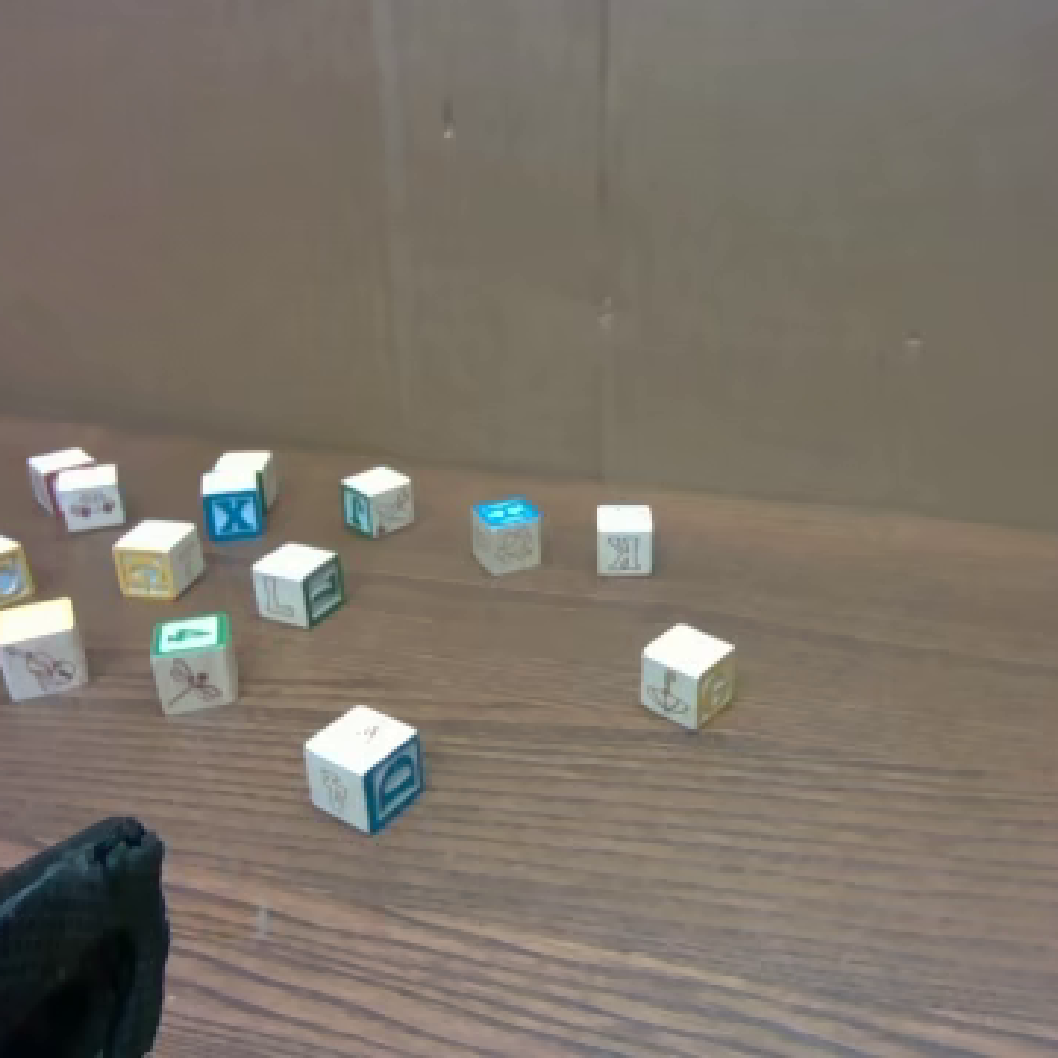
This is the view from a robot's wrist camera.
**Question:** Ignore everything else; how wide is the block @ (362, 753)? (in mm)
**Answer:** 44mm wide.

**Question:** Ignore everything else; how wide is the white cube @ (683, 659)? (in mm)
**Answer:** 39mm wide.

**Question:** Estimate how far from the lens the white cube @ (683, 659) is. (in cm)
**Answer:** Close to 40.5cm.

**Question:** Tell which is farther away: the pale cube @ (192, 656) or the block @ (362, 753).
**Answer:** The pale cube, by depth.

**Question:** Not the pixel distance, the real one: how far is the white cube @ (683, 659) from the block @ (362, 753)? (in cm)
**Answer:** About 13.5cm, straight-line.

